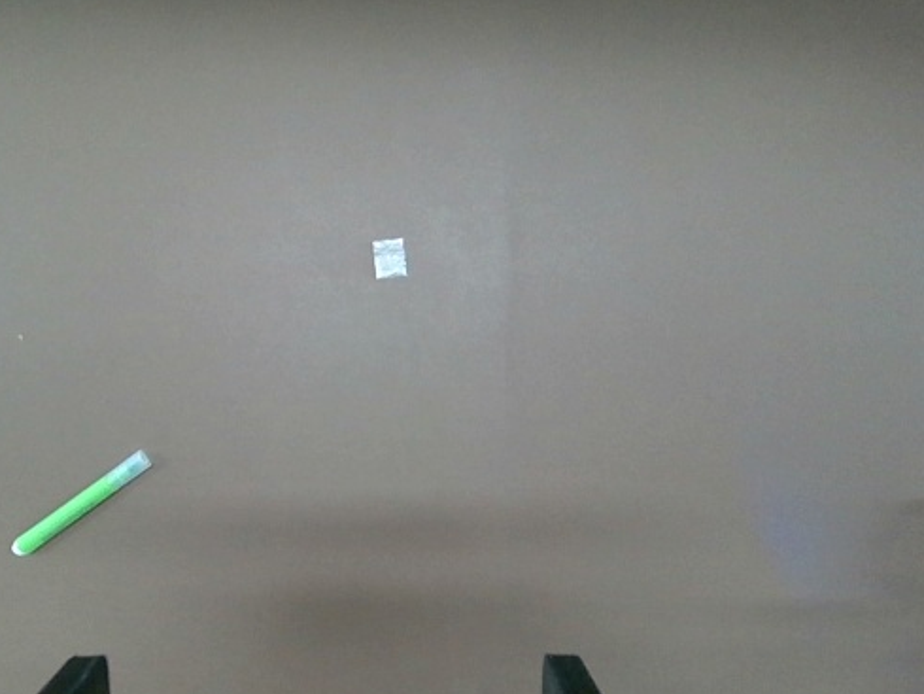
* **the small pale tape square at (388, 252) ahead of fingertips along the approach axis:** 16.5 inches
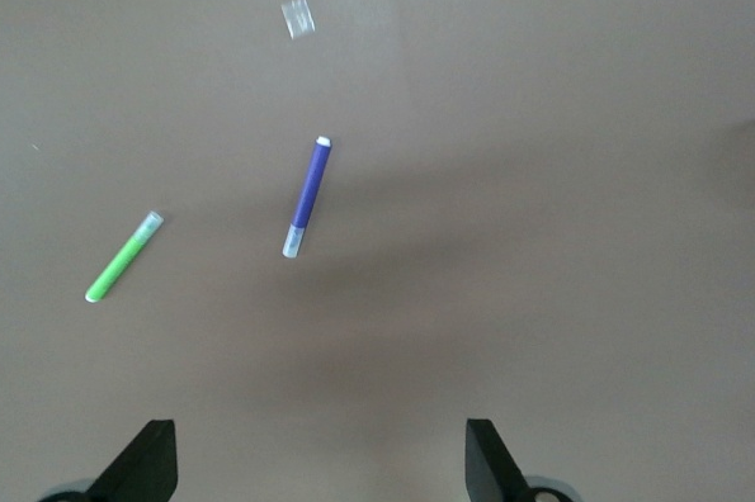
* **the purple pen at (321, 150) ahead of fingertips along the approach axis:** 13.8 inches
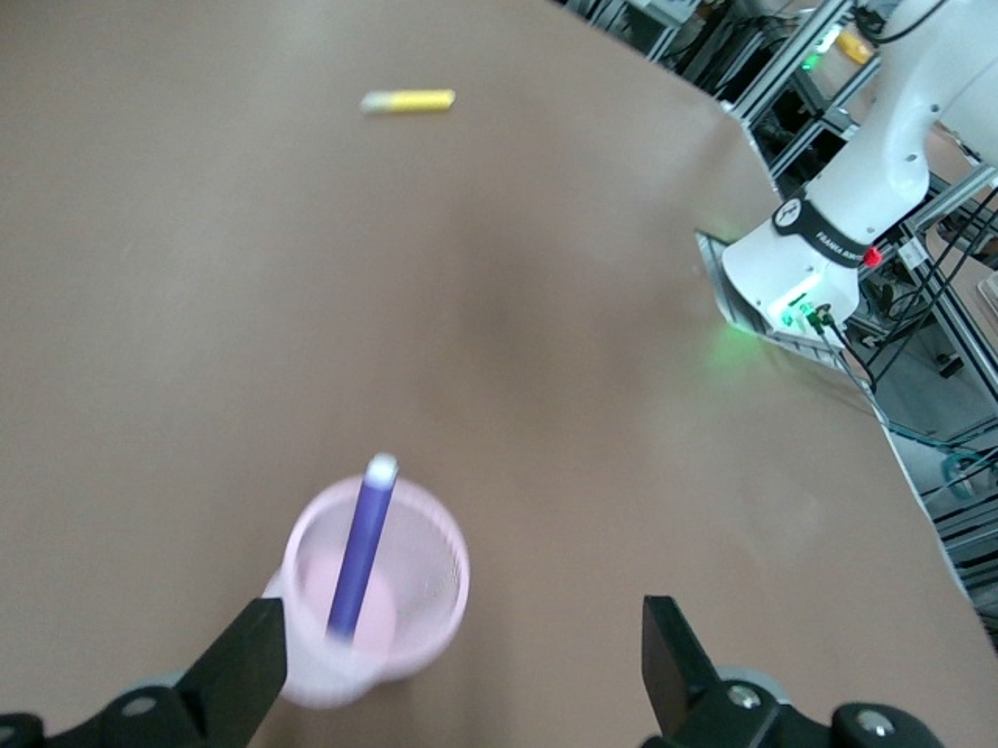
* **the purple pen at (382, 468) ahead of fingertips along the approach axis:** 4.4 inches
